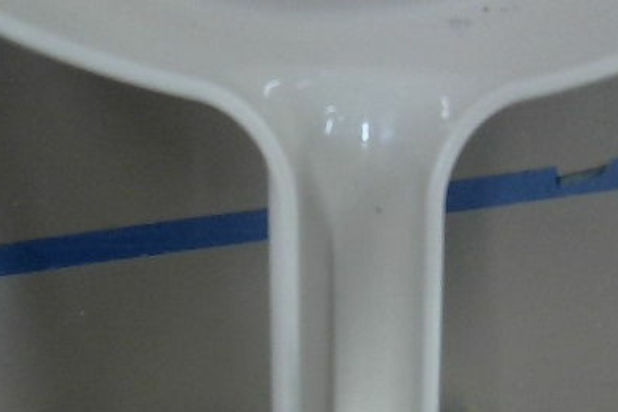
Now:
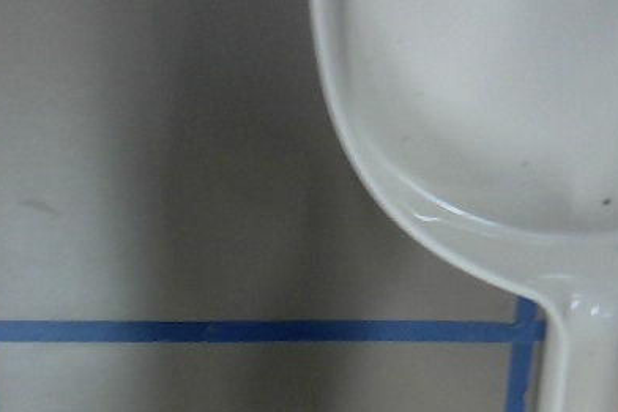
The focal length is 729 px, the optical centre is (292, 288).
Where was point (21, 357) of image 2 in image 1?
out of view
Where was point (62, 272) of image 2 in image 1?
out of view
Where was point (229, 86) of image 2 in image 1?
out of view
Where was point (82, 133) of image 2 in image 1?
out of view
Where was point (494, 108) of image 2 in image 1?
out of view
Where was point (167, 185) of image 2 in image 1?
out of view
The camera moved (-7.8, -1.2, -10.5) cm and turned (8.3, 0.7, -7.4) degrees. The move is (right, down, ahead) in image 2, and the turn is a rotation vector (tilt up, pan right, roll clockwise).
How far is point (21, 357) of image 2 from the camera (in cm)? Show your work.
In image 1: out of view, so can't triangulate
Depth by eye: about 30.7 cm
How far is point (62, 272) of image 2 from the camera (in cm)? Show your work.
In image 1: out of view, so can't triangulate
Depth by eye: about 29.8 cm
